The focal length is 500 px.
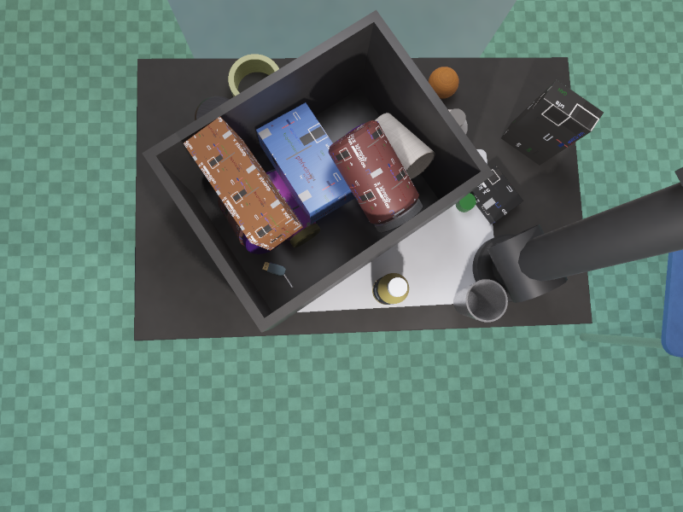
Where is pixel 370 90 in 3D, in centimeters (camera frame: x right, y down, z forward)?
(5.3, -30.3, 91.2)

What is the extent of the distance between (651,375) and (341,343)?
1149mm

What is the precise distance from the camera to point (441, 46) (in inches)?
56.95

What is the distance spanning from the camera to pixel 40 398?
5.542ft

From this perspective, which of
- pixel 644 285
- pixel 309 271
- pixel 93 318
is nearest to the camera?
pixel 309 271

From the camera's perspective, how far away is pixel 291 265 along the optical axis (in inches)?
35.54

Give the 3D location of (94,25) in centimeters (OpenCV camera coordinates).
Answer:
(-92.2, -86.1, 185.3)

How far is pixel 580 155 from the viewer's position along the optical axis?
1907 mm

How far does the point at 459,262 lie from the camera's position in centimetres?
92.5

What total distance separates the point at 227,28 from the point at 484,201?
85.9cm

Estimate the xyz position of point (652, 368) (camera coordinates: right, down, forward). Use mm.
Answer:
(1144, 413, 1827)

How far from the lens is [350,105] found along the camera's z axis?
94.5cm

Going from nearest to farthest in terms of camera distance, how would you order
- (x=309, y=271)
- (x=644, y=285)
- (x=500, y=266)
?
1. (x=500, y=266)
2. (x=309, y=271)
3. (x=644, y=285)

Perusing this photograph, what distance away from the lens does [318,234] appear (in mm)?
912

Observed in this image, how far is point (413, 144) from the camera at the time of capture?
0.791m

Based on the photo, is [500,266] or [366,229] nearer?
[500,266]

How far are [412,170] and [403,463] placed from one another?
1252 mm

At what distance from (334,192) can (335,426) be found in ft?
3.866

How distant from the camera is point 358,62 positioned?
0.835 metres

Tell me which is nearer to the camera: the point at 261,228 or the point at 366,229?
the point at 261,228

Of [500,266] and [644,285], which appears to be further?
[644,285]

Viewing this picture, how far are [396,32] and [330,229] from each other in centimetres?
74.3

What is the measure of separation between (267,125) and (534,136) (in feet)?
1.539
